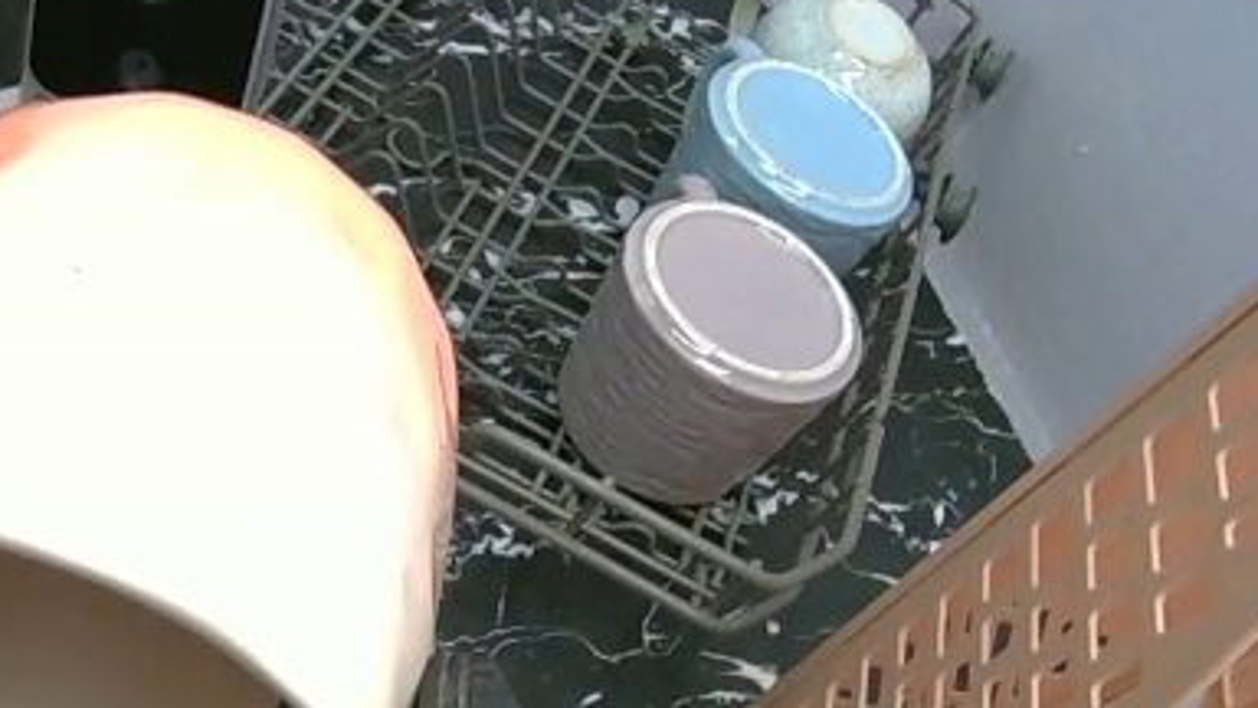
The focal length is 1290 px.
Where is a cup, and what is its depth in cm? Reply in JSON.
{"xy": [70, 486], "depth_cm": 11.2}
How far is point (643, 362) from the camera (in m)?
0.480
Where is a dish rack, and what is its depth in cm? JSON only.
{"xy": [493, 50], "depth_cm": 67.4}
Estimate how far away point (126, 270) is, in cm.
13.3
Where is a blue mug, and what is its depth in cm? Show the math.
Location: (791, 149)
Edge pixels: (687, 115), (910, 201)
Span in pixels = sqrt((910 - 687)^2 + (201 - 115)^2) = 239 px
True span ≈ 10.4 cm
Distance from the camera = focal length * true span / span in pixels = 1290 * 10.4 / 239 = 56.1 cm
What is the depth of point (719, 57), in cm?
61.2
